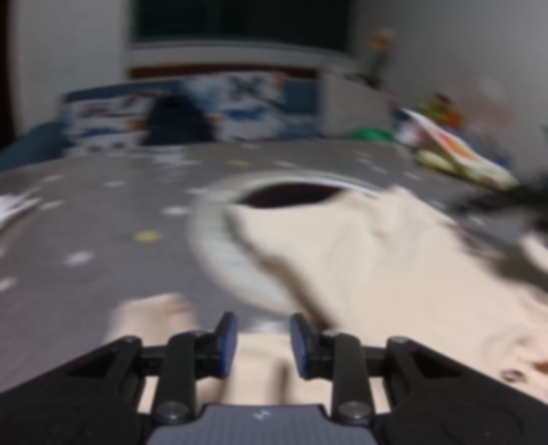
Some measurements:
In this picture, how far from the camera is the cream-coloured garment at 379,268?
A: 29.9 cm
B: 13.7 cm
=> A
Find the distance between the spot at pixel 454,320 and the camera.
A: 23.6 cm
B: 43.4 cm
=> A
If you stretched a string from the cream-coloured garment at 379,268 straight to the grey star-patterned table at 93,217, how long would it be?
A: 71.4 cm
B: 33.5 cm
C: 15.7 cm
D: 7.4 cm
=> B
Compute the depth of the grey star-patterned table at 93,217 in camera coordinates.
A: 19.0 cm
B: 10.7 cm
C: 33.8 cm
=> C
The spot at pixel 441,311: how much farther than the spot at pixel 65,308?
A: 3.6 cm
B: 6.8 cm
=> A
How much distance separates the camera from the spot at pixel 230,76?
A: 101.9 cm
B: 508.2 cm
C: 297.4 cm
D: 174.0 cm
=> D
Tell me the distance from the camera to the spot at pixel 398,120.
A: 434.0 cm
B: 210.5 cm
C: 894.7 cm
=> B
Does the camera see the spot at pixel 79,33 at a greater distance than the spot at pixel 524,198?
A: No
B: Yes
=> B
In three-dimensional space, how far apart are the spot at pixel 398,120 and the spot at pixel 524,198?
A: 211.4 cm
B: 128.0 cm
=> A
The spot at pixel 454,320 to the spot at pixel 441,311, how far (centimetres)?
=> 1.6 cm
